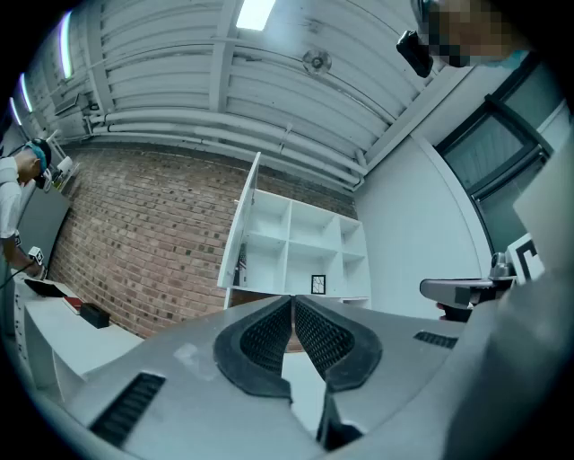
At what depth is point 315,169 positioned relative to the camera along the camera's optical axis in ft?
4.75

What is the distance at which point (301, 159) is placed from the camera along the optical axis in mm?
1262

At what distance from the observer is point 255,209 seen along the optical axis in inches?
41.91

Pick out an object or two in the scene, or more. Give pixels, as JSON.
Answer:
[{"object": "distant door", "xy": [239, 238]}]

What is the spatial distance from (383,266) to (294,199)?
44.10 inches

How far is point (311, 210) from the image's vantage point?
104.3 centimetres

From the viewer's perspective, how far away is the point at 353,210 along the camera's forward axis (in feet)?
5.54

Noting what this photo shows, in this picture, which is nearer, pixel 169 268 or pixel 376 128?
pixel 169 268

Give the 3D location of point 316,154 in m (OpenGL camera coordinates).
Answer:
(0.306, 0.843, -1.395)

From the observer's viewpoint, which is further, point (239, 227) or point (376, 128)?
point (376, 128)

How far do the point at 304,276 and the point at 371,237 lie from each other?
0.91 m

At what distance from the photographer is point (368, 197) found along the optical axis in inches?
60.09

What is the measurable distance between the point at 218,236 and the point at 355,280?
1159 millimetres

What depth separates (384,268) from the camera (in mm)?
1128

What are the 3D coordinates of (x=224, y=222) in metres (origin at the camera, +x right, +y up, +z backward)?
(-0.511, 0.053, -1.018)

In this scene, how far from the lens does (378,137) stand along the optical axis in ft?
4.17

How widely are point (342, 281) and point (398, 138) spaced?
5.169 feet

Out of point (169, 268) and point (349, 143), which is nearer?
point (169, 268)
